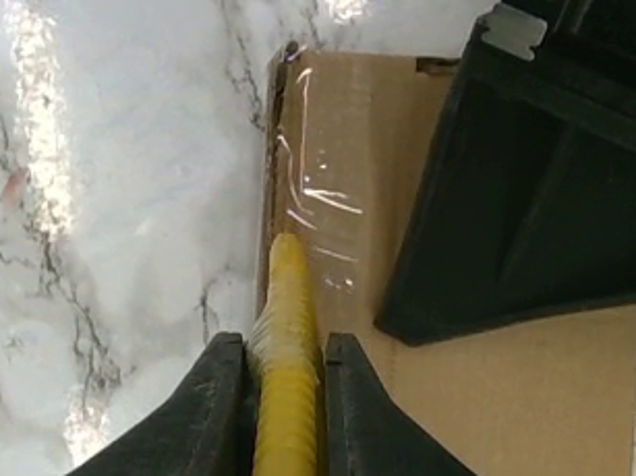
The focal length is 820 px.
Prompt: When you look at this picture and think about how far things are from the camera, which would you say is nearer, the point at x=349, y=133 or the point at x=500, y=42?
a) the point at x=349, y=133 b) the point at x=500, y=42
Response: b)

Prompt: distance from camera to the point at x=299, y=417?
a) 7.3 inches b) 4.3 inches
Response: b)

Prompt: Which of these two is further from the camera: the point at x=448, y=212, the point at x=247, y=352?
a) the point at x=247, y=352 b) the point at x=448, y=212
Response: b)

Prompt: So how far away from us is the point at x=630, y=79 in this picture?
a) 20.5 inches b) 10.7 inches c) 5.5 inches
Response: c)

